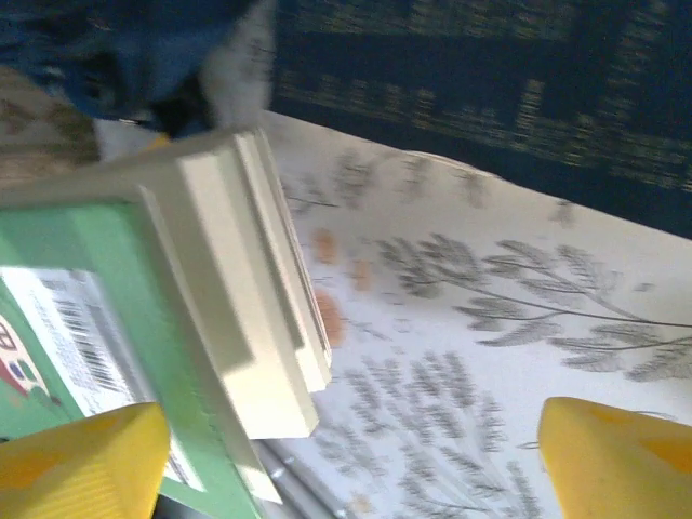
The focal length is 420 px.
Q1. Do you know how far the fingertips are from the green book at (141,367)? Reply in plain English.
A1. The green book at (141,367) is located 1.9 inches from the end effector's fingertips.

